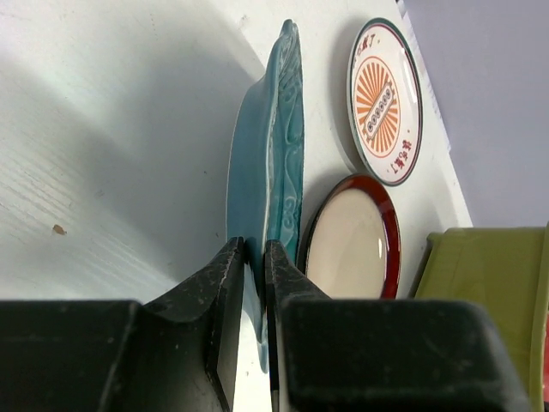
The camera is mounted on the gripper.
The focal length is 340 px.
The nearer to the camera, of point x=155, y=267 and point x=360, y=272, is point x=155, y=267.
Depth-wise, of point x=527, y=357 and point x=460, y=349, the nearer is point x=460, y=349.
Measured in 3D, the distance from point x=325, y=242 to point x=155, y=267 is 180 mm.
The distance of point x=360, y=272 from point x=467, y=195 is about 541 mm.
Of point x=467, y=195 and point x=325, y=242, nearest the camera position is point x=325, y=242.
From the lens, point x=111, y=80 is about 197 mm away.
